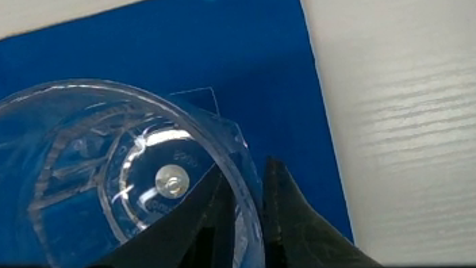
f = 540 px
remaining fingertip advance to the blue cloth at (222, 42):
8.8 centimeters
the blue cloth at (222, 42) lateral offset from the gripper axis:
Left: 1.5 centimeters
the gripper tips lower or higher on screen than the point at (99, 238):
Higher
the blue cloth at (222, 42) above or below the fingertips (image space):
Above
